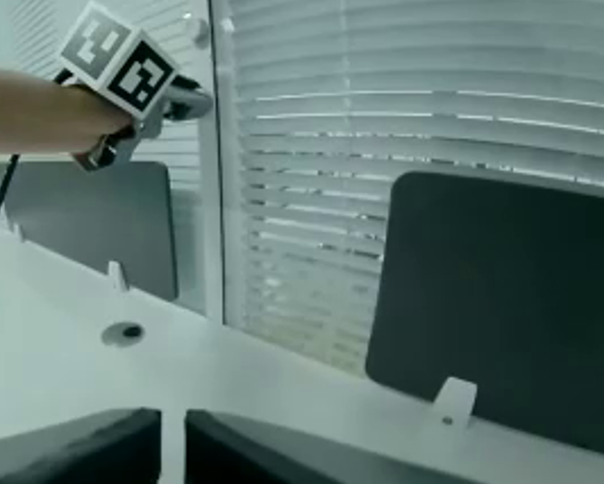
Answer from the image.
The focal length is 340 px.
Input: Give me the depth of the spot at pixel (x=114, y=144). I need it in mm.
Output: ~309 mm.
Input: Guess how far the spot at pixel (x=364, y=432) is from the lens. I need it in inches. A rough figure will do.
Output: ~13 in.
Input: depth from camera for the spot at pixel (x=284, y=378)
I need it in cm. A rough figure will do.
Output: ~39 cm.
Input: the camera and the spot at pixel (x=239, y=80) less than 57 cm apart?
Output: Yes.
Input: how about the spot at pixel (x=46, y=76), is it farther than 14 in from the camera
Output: Yes.
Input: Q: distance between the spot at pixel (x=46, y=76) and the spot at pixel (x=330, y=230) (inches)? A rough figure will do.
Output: ~25 in.
